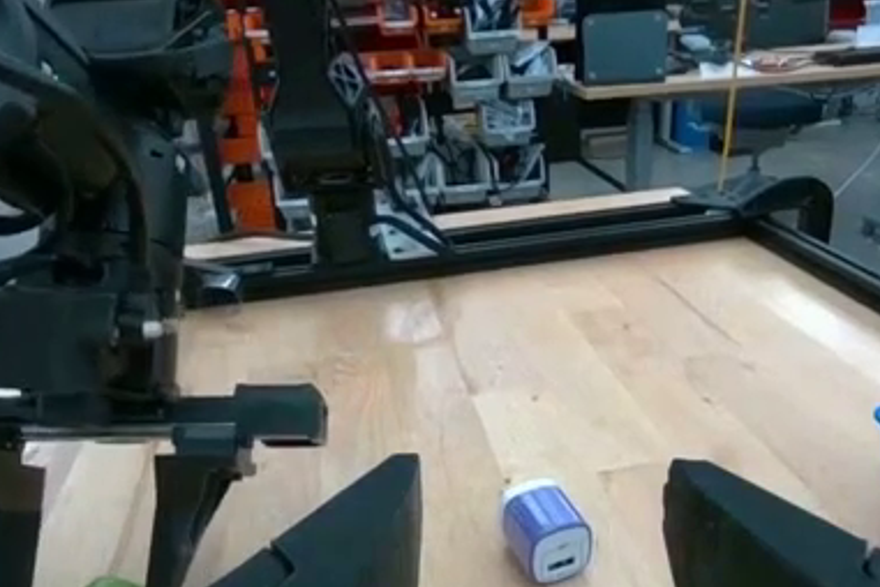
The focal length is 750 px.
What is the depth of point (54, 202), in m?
0.269
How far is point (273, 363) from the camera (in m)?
0.528
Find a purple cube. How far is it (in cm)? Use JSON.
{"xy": [546, 535], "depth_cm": 30.7}
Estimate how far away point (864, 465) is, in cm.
37.7
